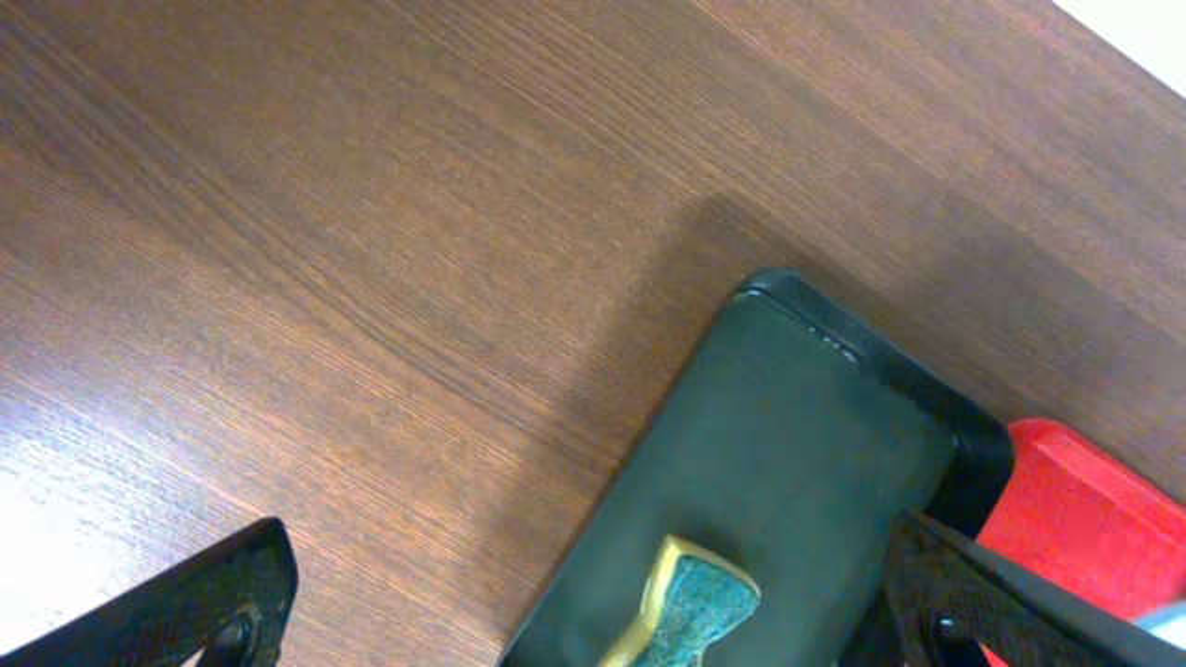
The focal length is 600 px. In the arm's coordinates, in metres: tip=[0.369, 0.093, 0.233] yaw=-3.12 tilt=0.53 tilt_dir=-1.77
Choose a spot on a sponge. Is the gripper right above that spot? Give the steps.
Sponge: pixel (701, 595)
Spot straight below the gripper: (535, 421)
Gap right in the picture ≈ 0.087 m
Gap up in the picture ≈ -0.089 m
Picture right, in the arm's axes = (cos(yaw), sin(yaw)) = (cos(-3.12), sin(-3.12)) = (-1.000, -0.022)
Picture up, in the arm's axes = (-sin(yaw), cos(yaw)) = (0.022, -1.000)
Move = gap right × picture right + gap up × picture up = 0.087 × (-1.000, -0.022) + (-0.089) × (0.022, -1.000) = (-0.089, 0.087) m
Target = tip + move = (0.369, 0.093) + (-0.089, 0.087) = (0.280, 0.180) m
Length of the move = √((-0.089)² + 0.087²) = 0.124 m
Lined up (within 0.02 m)? 0.124 ≥ 0.02, so no
